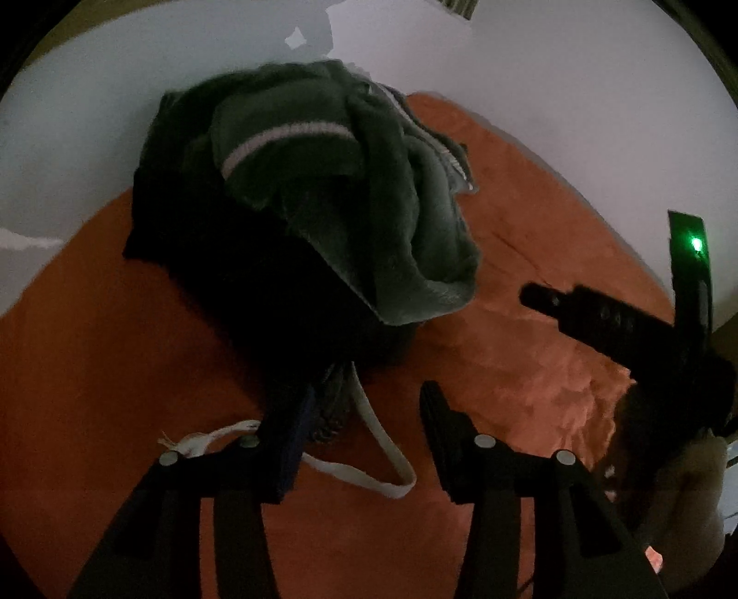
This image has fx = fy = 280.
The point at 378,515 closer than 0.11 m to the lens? No.
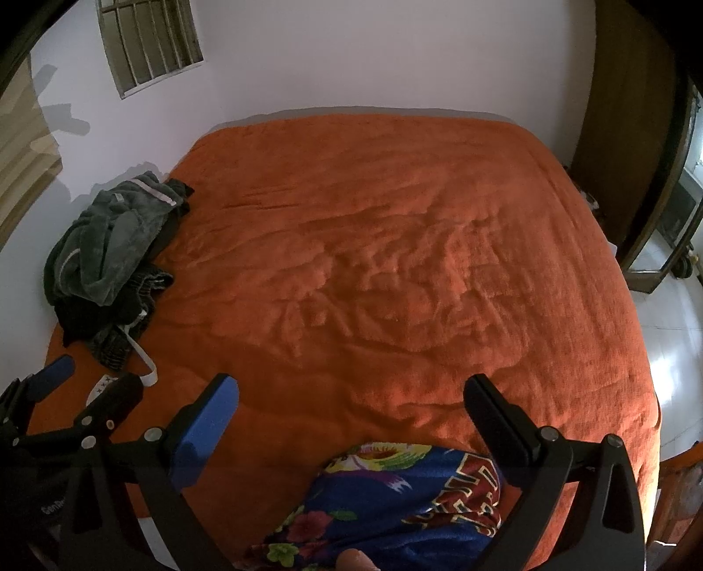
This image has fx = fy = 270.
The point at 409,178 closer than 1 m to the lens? Yes.
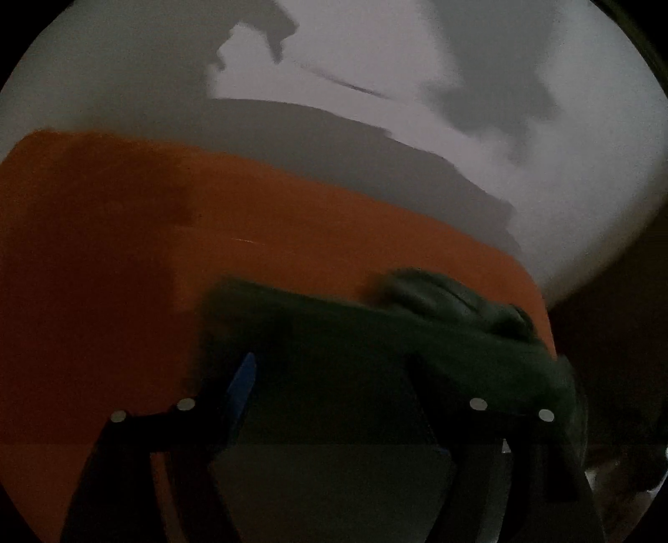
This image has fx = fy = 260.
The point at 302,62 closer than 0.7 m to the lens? Yes.
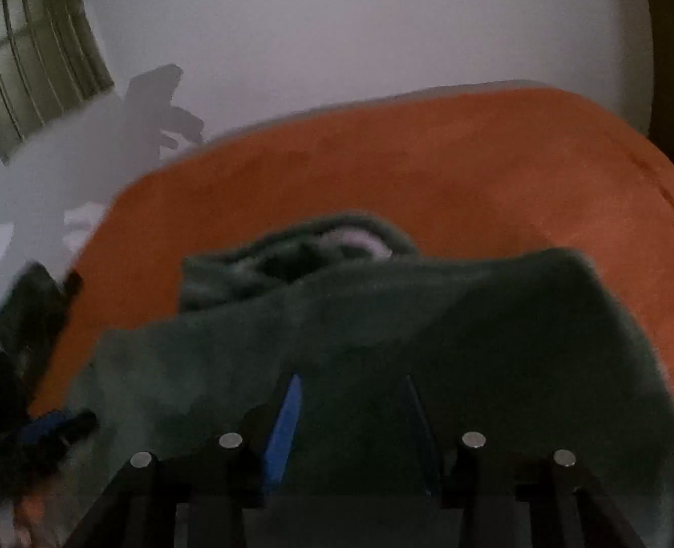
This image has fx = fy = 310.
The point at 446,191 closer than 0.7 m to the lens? Yes.
